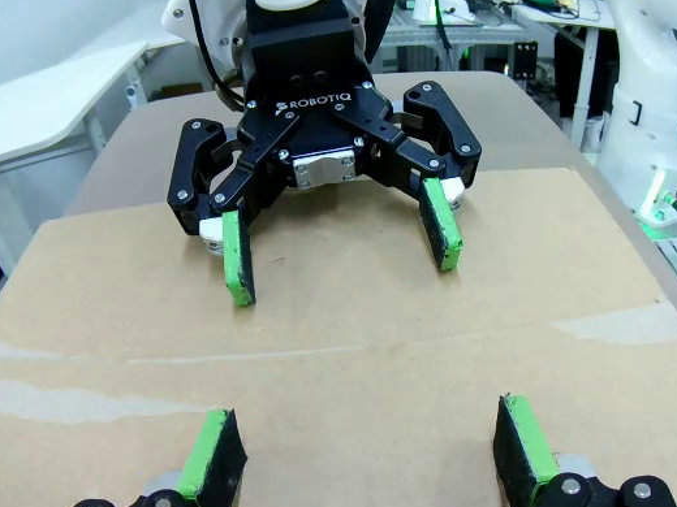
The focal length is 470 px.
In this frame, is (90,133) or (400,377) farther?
(90,133)

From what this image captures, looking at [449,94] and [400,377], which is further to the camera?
[449,94]

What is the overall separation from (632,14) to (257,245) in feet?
1.909

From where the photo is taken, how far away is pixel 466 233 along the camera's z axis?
0.233 m

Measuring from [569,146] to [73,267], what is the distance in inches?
20.11

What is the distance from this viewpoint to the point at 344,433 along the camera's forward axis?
15.6 centimetres

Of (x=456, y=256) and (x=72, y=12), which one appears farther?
(x=72, y=12)

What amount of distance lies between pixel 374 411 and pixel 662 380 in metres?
0.119

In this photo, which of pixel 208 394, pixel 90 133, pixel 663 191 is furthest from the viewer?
pixel 90 133

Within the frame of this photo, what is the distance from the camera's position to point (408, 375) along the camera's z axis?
0.173m

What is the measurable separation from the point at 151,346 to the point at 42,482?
0.251 feet

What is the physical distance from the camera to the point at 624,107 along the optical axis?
0.545 m

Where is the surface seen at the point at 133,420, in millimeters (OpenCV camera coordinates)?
(-79, 64, 162)

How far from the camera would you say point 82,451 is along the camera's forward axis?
15.1cm

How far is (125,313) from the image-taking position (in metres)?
0.207

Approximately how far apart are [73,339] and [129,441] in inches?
2.71

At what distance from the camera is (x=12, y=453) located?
148 mm

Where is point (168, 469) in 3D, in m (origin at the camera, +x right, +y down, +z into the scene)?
(-0.060, 0.076, 0.146)

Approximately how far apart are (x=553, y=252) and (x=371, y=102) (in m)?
0.121

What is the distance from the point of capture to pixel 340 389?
0.557ft

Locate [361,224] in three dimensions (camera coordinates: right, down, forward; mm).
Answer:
(12, -15, 246)

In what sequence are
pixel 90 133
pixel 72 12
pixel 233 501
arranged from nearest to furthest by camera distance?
pixel 233 501, pixel 90 133, pixel 72 12

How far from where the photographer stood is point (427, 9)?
1.483 m
